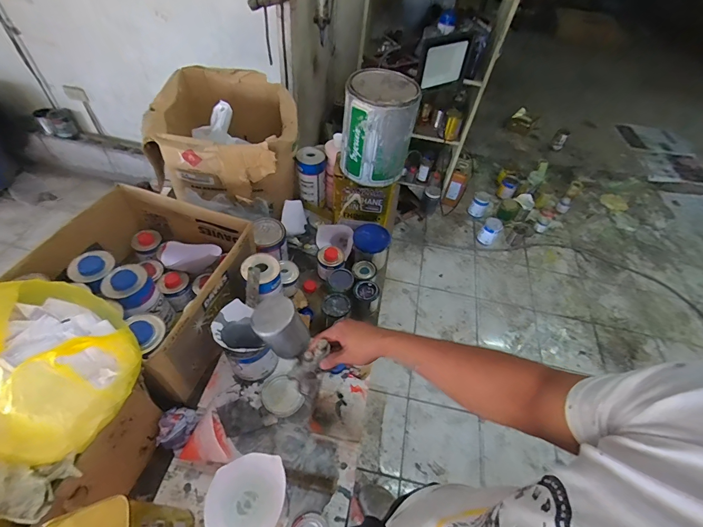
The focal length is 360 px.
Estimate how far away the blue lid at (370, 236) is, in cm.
99.0
